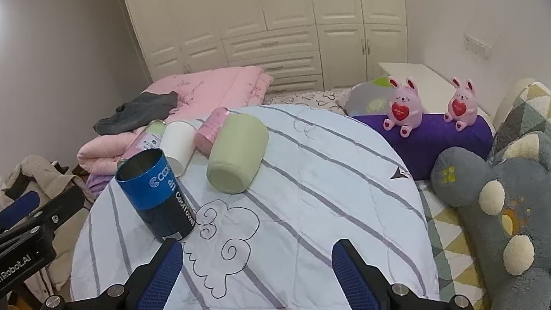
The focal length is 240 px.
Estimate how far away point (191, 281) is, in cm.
24.2
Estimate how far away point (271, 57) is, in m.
1.819
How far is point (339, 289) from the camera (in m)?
0.201
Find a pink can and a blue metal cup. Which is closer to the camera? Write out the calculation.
Pink can: at (205, 137), depth: about 38.8 cm
Blue metal cup: at (147, 179), depth: about 23.1 cm
Depths: 23.1 < 38.8
Closer to the camera: blue metal cup
